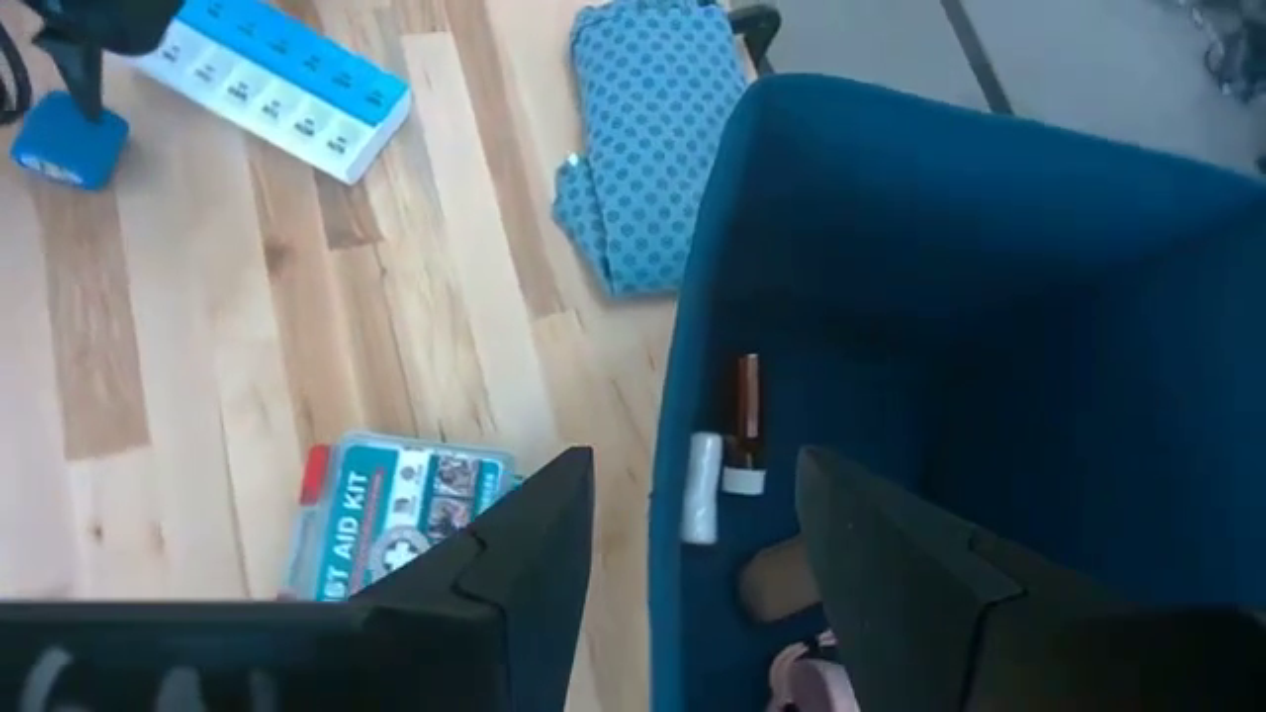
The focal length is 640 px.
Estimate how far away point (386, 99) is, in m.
0.489
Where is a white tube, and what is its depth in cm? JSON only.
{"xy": [705, 505], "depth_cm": 45.6}
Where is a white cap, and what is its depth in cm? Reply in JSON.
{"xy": [740, 481], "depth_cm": 46.6}
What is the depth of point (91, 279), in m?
0.439
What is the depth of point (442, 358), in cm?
47.9
